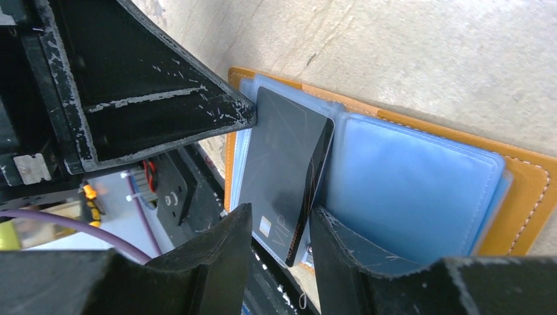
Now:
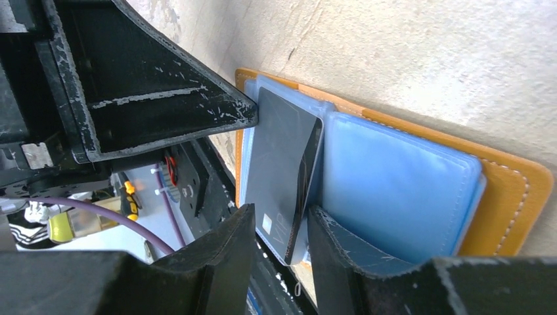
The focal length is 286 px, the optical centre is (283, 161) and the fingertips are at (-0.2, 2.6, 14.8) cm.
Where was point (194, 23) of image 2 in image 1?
[184, 19]
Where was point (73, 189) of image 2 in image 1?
[36, 201]
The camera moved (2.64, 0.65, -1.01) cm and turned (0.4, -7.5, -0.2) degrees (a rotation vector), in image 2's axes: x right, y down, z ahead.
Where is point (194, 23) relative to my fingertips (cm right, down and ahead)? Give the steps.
In image 1: (184, 19)
Lens distortion: small
Corrected for the turn = (184, 19) rotated by (-0.4, 7.5, 0.2) degrees = (225, 26)
Disparity in x = 225 - 194 = 31 px
Pixels from centre = 225 - 283 = -58 px
Depth = (focal length * move right - pixels from centre * move ahead) / disparity = (286 * 2.64 - (-58) * (-1.01)) / 31 = (755.04 - 58.58) / 31 = 696.46 / 31 = 22.5 cm
Right of the camera = (x - centre x) * depth / focal length = (194 - 283) * 22.5 / 286 = -7.0 cm
Down from the camera = (y - centre y) * depth / focal length = (23 - 161) * 22.5 / 286 = -10.9 cm
From the fingertips = (right, down, depth) - fingertips = (-7.0, -10.9, 22.5) - (-0.2, 2.6, 14.8) = (-6.8, -13.5, 7.7) cm
If I closed now, would that point be between the fingertips? no
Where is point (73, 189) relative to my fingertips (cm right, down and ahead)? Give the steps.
In image 1: (36, 201)
Lens distortion: small
Corrected for the turn = (36, 201) rotated by (-0.4, 7.5, 0.2) degrees = (95, 198)
Disparity in x = 95 - 73 = 22 px
Pixels from centre = 95 - 283 = -188 px
Depth = (focal length * move right - pixels from centre * move ahead) / disparity = (286 * 2.64 - (-188) * (-1.01)) / 22 = (755.04 - 189.88) / 22 = 565.16 / 22 = 25.7 cm
Right of the camera ≈ -19.2 cm
Down from the camera ≈ 2.6 cm
From the fingertips = (right, down, depth) - fingertips = (-19.2, 2.6, 25.7) - (-0.2, 2.6, 14.8) = (-19.0, 0.0, 10.9) cm
If I closed now, would that point be between the fingertips? no
